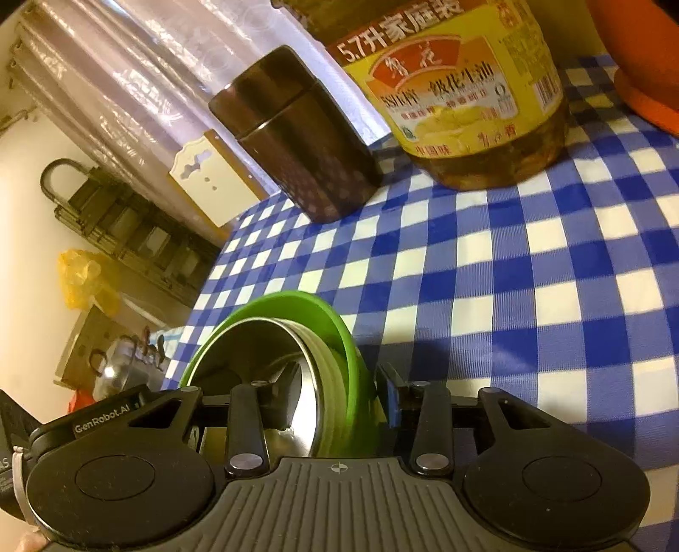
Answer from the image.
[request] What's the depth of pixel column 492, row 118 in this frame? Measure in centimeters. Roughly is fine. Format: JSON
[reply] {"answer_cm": 17}
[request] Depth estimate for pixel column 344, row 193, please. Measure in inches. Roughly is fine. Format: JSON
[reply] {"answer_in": 13}
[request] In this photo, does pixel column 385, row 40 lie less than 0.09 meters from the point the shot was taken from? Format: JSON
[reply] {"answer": false}
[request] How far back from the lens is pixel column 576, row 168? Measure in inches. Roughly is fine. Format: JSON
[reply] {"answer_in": 7}
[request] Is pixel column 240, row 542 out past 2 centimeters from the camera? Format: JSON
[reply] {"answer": true}
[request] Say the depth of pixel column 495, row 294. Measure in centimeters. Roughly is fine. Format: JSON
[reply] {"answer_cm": 18}
